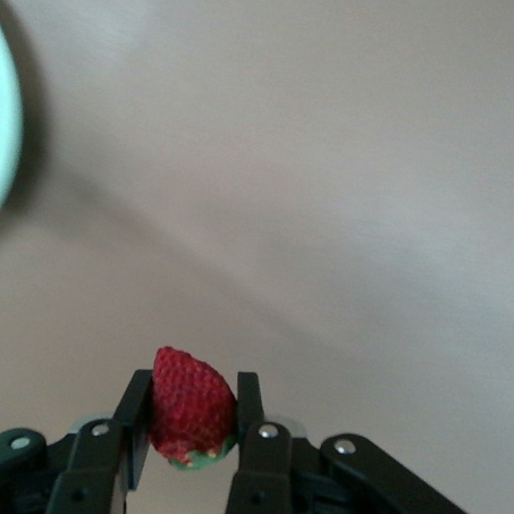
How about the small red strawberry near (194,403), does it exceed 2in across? No.
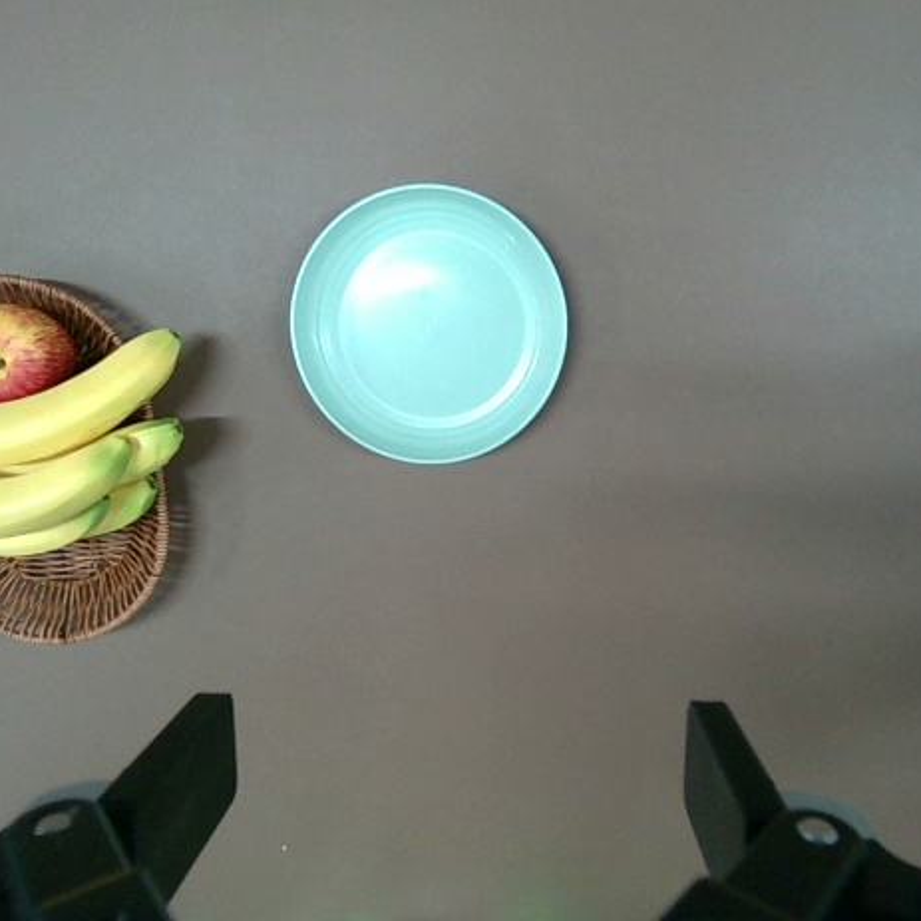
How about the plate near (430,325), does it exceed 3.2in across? Yes.
